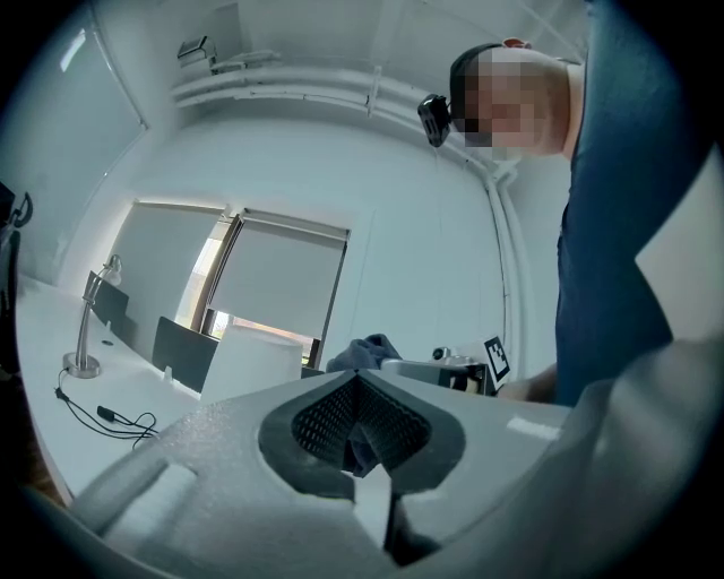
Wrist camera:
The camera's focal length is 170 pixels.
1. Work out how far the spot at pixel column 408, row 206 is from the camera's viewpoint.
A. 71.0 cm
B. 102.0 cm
B
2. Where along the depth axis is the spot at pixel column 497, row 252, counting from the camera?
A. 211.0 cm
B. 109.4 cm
B
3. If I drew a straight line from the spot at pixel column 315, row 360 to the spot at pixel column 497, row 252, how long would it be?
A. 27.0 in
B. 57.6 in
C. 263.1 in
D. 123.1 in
B
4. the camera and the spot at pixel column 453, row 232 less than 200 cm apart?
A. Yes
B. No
A
